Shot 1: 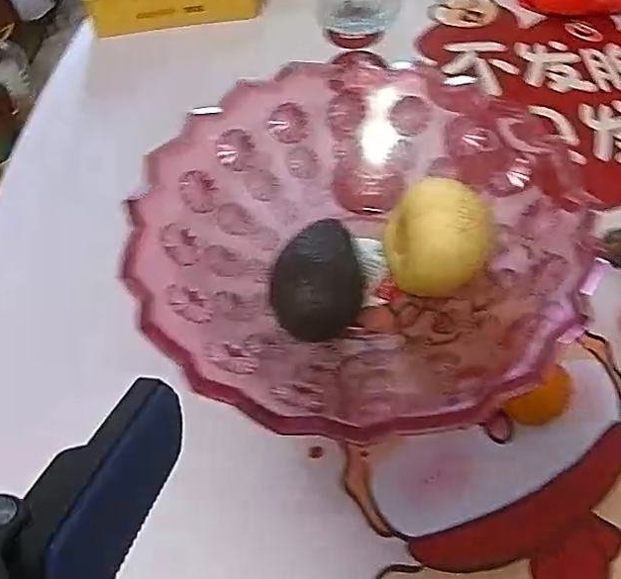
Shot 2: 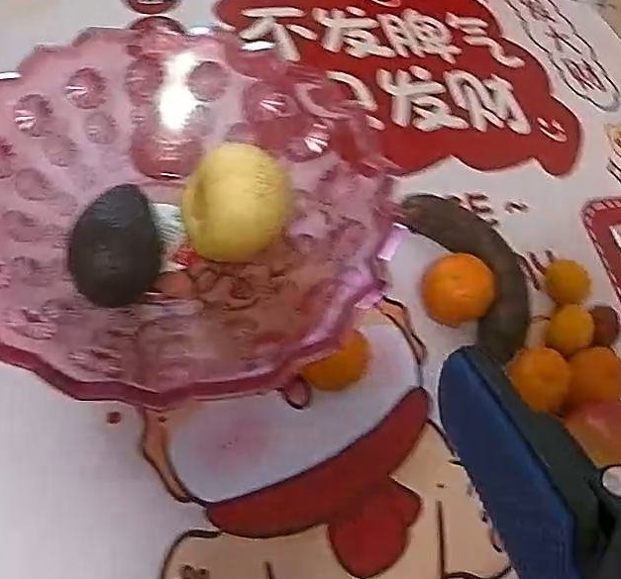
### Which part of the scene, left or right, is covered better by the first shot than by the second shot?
left

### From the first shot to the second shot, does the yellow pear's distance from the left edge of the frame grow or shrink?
shrink

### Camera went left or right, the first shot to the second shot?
right

